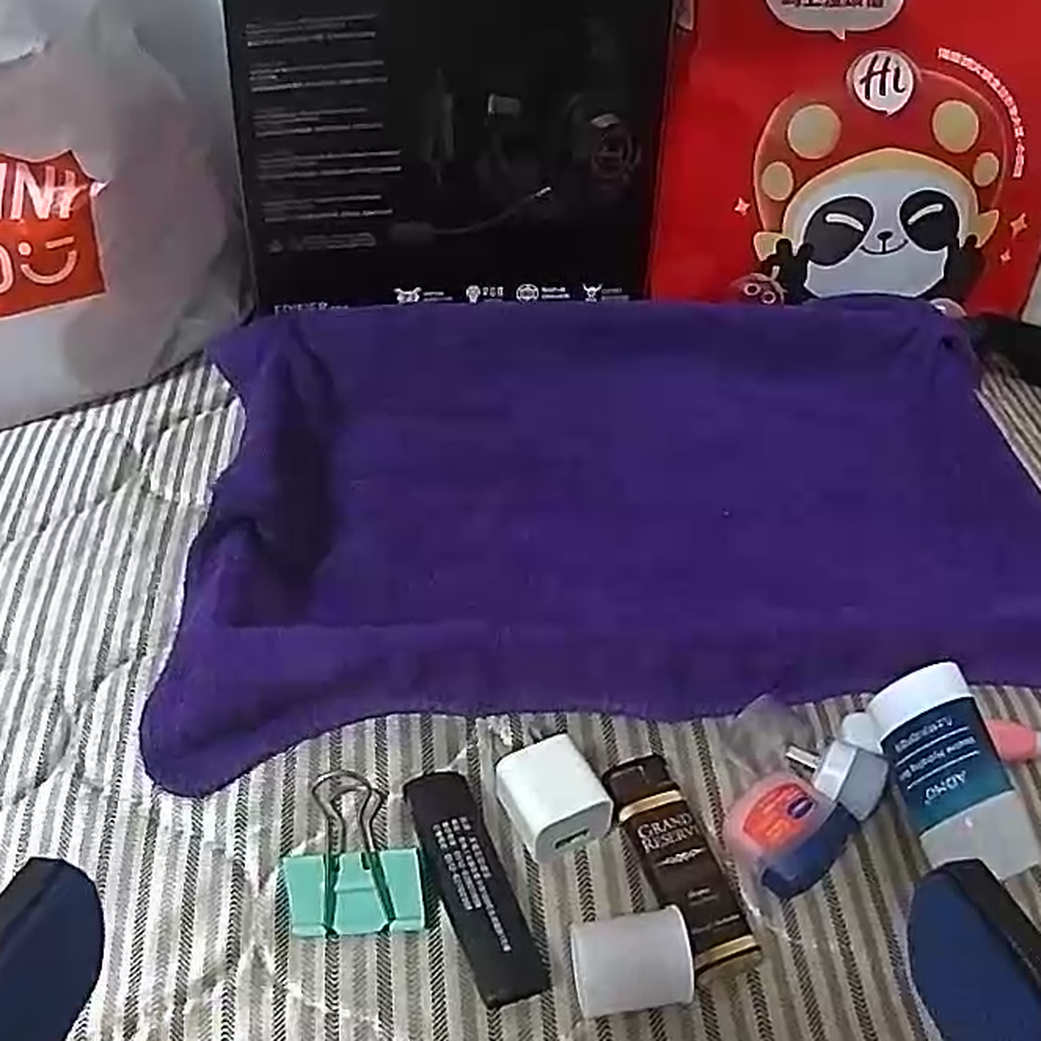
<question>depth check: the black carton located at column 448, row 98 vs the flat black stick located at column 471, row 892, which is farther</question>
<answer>black carton</answer>
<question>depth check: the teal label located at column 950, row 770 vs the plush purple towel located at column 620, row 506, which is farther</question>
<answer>plush purple towel</answer>
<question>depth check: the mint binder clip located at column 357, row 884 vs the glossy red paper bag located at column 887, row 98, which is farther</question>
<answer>glossy red paper bag</answer>
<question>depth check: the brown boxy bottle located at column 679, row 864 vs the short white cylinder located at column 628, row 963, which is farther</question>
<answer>brown boxy bottle</answer>
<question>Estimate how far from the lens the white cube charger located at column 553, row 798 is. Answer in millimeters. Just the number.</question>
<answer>289</answer>
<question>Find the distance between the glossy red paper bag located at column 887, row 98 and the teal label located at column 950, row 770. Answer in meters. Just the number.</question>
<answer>0.331</answer>
